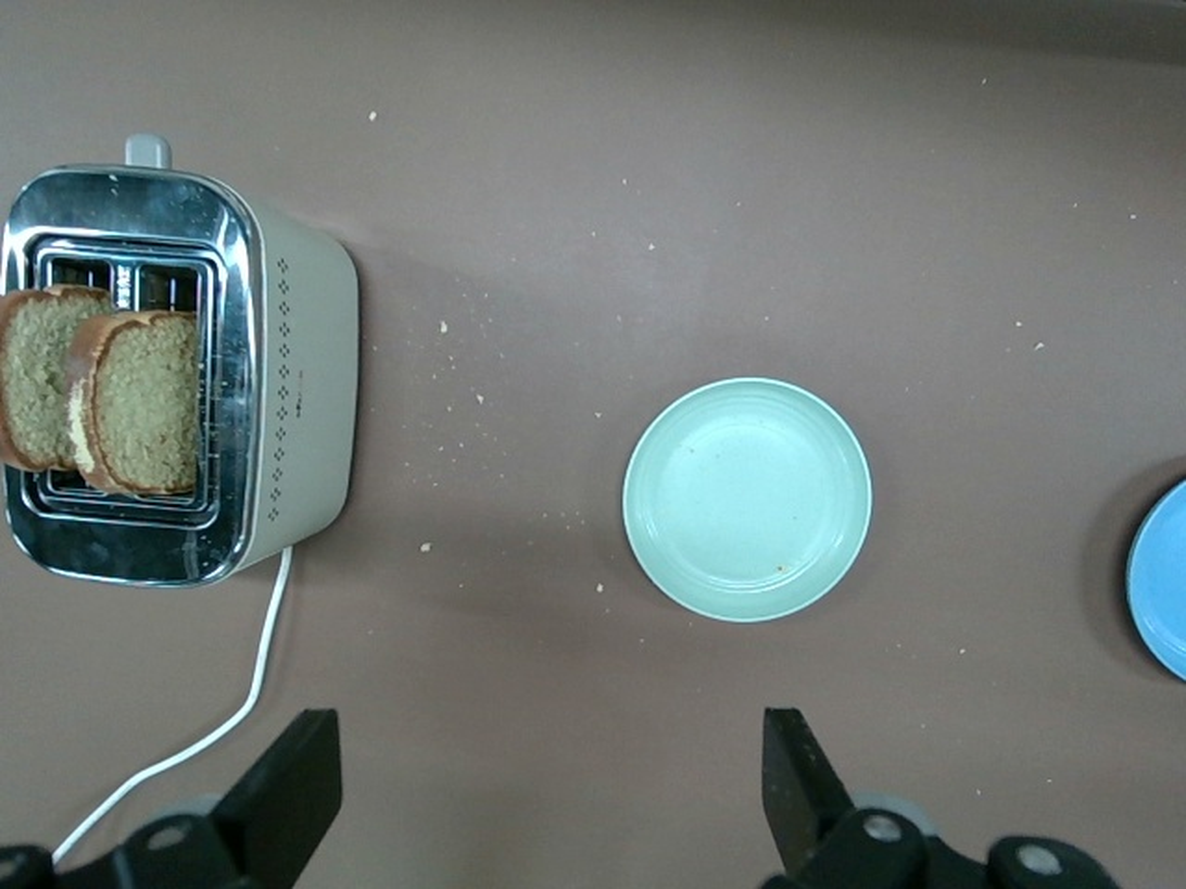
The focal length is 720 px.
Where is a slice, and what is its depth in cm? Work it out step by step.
Location: (134, 360)
Endpoints: (132, 312), (132, 493)
Apparent size = 493 − 312 = 181 px
Physical size ≈ 10.1 cm
Depth = focal length × physical size ÷ apparent size = 720 × 10.1 ÷ 181 = 40.2 cm
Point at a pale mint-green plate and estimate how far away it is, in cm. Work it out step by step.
Location: (747, 499)
Endpoints: (623, 500), (870, 500)
Apparent size = 870 − 623 = 247 px
Physical size ≈ 19.8 cm
Depth = focal length × physical size ÷ apparent size = 720 × 19.8 ÷ 247 = 57.7 cm
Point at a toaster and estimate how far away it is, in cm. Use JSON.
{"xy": [141, 230], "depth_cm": 40.8}
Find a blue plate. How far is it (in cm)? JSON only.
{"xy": [1159, 550], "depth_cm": 57.8}
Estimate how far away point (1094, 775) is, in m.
0.611
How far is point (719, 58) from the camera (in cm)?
56.3
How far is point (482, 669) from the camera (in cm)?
61.8
